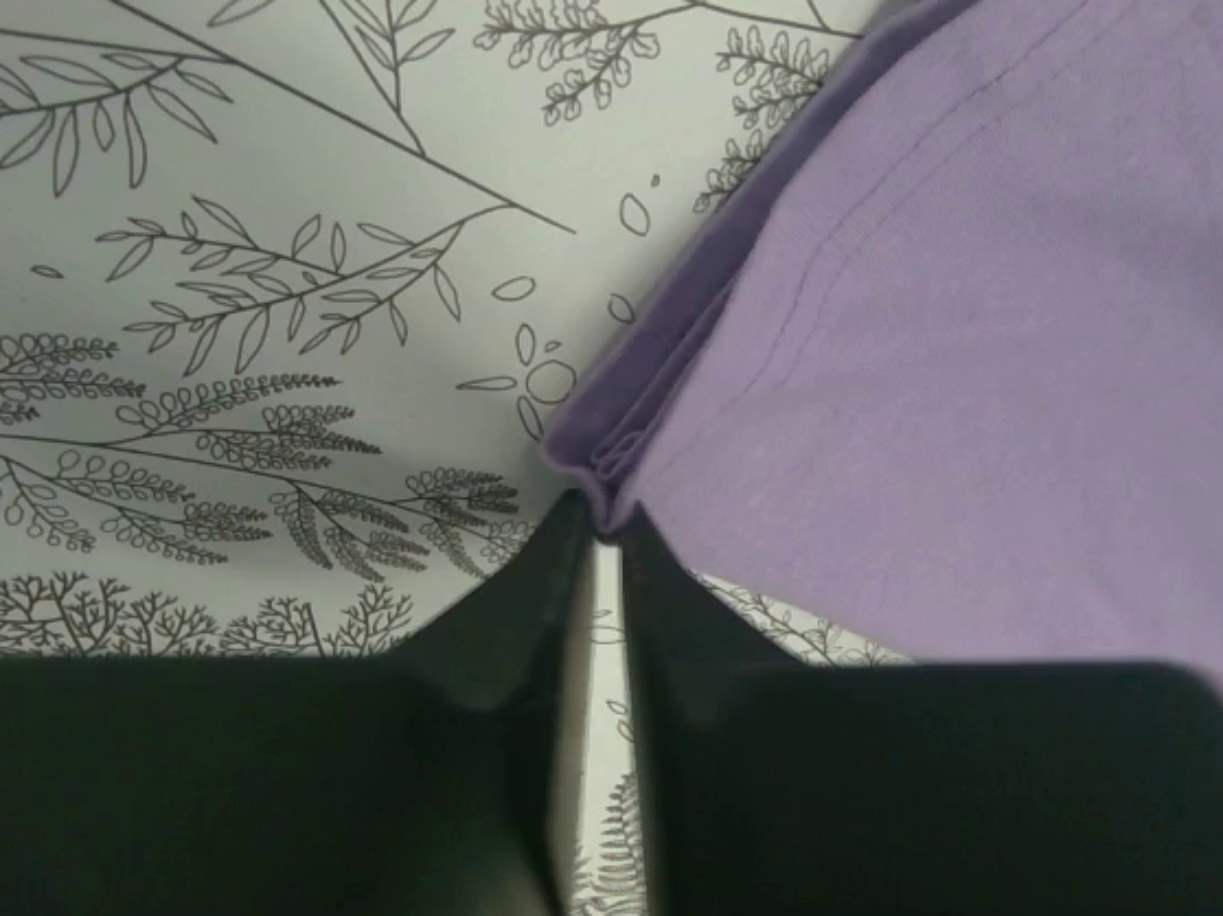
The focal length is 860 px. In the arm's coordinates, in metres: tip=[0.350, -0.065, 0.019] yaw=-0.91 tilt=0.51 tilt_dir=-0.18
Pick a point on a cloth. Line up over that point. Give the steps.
Cloth: at (991, 406)
Where the gripper would land: (599, 512)
Offset right in the image ≈ 0.085 m
Offset up in the image ≈ 0.002 m
Image right, in the arm's axes = (cos(yaw), sin(yaw)) = (cos(-0.91), sin(-0.91)) = (0.614, -0.790)
Image up, in the arm's axes = (-sin(yaw), cos(yaw)) = (0.790, 0.614)
Move = offset right · image right + offset up · image up = 0.085 · (0.614, -0.790) + 0.002 · (0.790, 0.614) = (0.054, -0.066) m
Target = tip + move = (0.350, -0.065) + (0.054, -0.066) = (0.404, -0.131) m
Distance to move = √(0.054² + (-0.066)²) = 0.085 m
Lined up already (within 0.02 m)? 0.085 ≥ 0.02, so no
